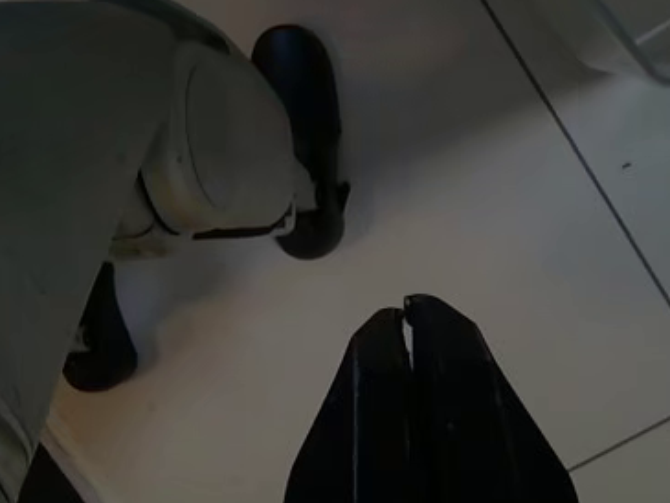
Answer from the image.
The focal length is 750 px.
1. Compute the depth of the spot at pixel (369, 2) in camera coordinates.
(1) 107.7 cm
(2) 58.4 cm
2
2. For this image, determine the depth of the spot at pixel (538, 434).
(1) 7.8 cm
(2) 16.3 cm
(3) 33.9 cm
1
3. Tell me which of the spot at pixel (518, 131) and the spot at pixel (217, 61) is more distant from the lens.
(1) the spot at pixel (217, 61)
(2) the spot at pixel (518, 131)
2
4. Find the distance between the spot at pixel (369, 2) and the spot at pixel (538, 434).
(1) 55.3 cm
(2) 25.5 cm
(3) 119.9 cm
1
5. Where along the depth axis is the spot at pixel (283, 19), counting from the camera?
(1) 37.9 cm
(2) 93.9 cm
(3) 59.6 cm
3
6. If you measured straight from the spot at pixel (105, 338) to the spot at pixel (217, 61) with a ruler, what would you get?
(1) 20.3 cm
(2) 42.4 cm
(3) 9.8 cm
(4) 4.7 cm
2
